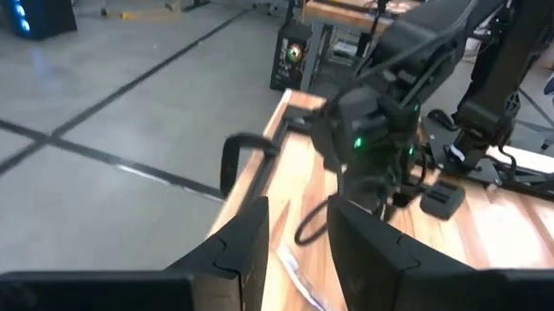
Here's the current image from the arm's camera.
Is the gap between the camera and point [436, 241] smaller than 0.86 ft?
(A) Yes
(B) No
(B)
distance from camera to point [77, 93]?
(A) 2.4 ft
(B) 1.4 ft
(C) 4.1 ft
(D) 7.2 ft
(D)
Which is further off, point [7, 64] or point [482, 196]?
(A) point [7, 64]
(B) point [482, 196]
(A)
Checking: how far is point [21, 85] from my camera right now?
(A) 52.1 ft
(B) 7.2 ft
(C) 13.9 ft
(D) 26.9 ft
(B)
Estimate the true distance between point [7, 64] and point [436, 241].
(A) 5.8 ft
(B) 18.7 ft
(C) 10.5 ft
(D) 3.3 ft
(C)
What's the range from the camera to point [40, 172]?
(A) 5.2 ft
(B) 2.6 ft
(A)
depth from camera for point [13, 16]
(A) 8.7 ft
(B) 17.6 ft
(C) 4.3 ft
(A)
